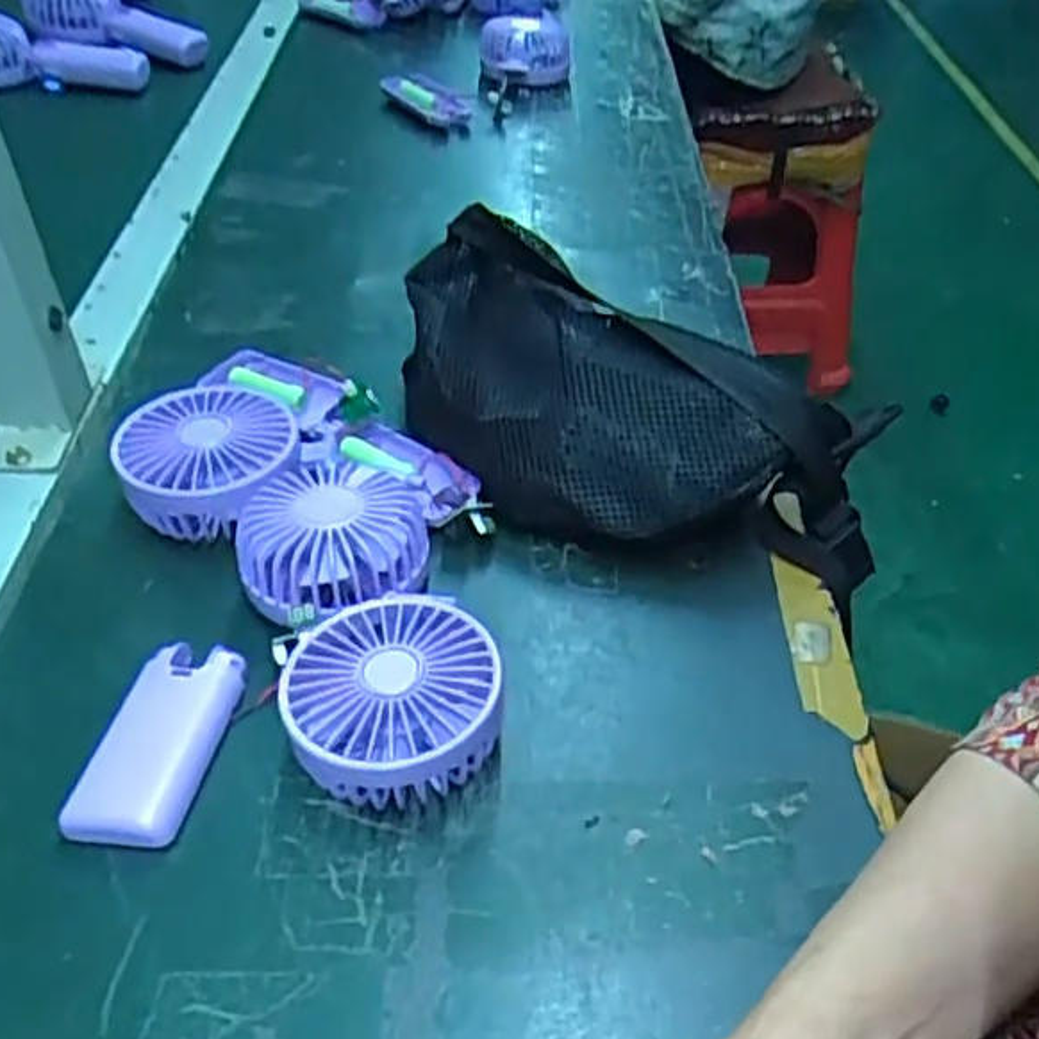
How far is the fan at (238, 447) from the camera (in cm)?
53.2
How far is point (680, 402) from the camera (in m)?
0.492
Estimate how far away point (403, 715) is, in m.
0.393
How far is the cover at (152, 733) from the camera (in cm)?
41.1
